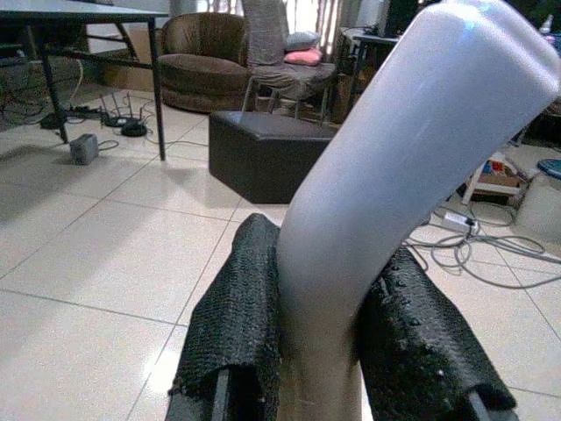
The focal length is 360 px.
Tell me the distance from the viewpoint to the spot at (21,246). I need it in metres. No need to be exact.
The depth is 1.04 m.
What's the range from the camera to the spot at (390,324)? I need it in metres. No need to be exact.
Around 0.06 m.
Taking 0.1 m as the threshold, is the spot at (320,396) beyond it from the camera?
no
